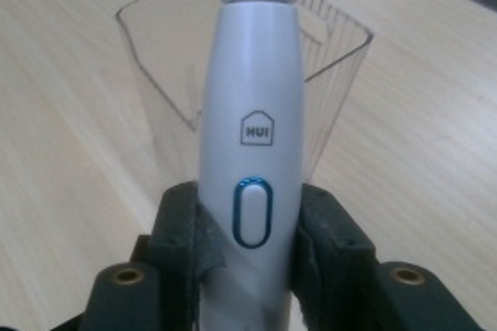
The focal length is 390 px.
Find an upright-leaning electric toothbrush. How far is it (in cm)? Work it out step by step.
Location: (252, 120)
Opposite edges: (198, 186), (300, 187)
Size in pixels = √((300 − 198)² + (187 − 186)²) = 102 px
Actual size ≈ 2.3 cm
Distance from the camera = focal length × actual size ÷ size in pixels = 390 × 2.3 ÷ 102 = 8.8 cm
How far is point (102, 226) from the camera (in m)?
0.26
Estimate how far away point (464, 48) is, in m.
0.36
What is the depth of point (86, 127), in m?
0.31
